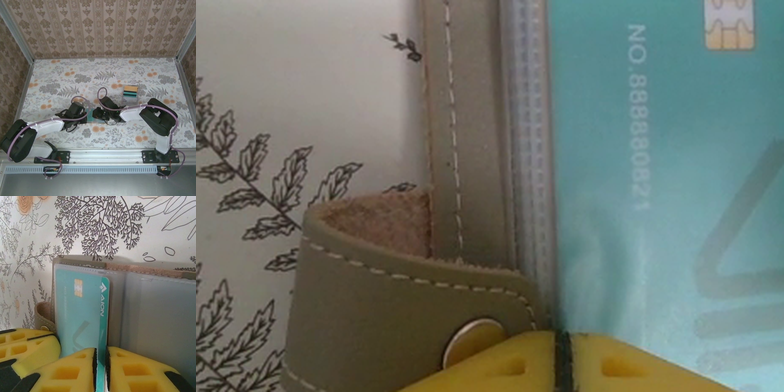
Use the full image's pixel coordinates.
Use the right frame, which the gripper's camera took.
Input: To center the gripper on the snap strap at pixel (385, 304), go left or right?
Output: left
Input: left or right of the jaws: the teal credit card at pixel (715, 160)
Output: right
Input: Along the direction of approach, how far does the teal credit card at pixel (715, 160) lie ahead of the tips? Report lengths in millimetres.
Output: 17
